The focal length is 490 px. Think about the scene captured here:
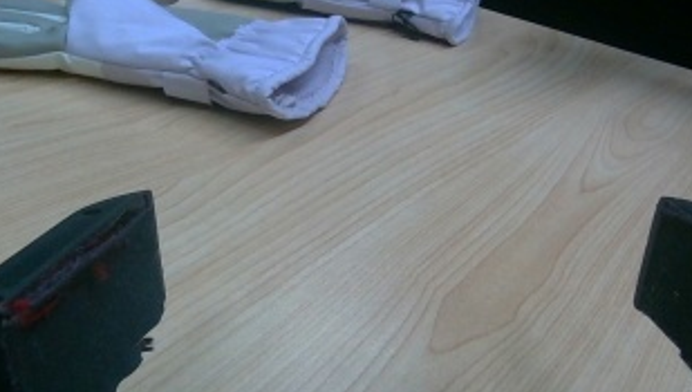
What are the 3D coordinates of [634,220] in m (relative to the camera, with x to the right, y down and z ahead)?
(0.132, 0.011, 0.218)

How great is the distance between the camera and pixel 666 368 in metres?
0.155

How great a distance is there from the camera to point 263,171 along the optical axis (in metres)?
0.229

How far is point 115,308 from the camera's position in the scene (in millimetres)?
72

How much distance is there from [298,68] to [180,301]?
0.447 ft

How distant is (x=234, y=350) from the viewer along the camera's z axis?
0.150 m

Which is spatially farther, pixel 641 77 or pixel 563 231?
pixel 641 77

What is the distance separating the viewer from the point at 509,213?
216 millimetres

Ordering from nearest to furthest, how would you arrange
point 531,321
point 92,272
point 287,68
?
point 92,272 < point 531,321 < point 287,68

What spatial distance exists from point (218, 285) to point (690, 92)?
35.5 centimetres

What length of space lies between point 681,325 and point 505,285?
10.3 cm

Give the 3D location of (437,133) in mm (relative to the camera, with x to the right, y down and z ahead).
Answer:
(51, -35, 271)

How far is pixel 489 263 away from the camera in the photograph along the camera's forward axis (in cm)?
19.0

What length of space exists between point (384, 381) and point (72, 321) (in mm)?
102

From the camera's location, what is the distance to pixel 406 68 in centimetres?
34.3

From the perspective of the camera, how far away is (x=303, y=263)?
183 millimetres

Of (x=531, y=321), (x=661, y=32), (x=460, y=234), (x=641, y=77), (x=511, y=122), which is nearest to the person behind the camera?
(x=531, y=321)

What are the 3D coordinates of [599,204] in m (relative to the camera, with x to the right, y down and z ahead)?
(0.119, 0.004, 0.226)

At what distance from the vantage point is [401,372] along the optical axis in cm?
14.7

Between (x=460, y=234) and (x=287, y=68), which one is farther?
(x=287, y=68)

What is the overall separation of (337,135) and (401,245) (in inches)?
3.53

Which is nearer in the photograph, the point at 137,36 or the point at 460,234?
the point at 460,234

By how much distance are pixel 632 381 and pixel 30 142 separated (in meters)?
0.269
